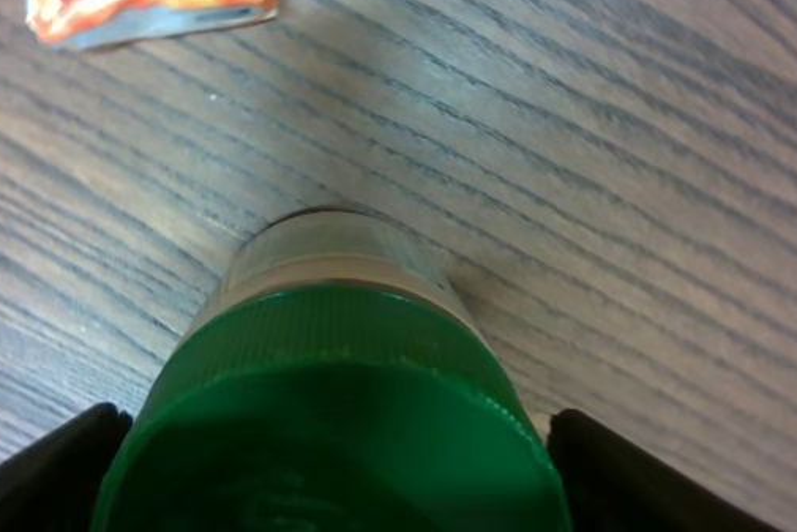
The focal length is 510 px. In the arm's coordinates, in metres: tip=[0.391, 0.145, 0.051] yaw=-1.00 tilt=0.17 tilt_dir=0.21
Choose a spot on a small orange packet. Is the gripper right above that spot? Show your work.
Small orange packet: pixel (100, 3)
Where the gripper would land: (339, 313)
Offset right in the image: about -0.049 m
Offset up in the image: about 0.078 m
Image right, in the arm's axes = (cos(yaw), sin(yaw)) = (cos(-1.00), sin(-1.00)) = (0.540, -0.841)
Image up, in the arm's axes = (-sin(yaw), cos(yaw)) = (0.841, 0.540)
Move = offset right * image right + offset up * image up = -0.049 * (0.540, -0.841) + 0.078 * (0.841, 0.540) = (0.039, 0.083) m
Goal = tip + move = (0.391, 0.145) + (0.039, 0.083) = (0.430, 0.228) m
Distance to move = sqrt(0.039^2 + 0.083^2) = 0.092 m
Lined up (within 0.02 m)? 0.092 >= 0.02, so no
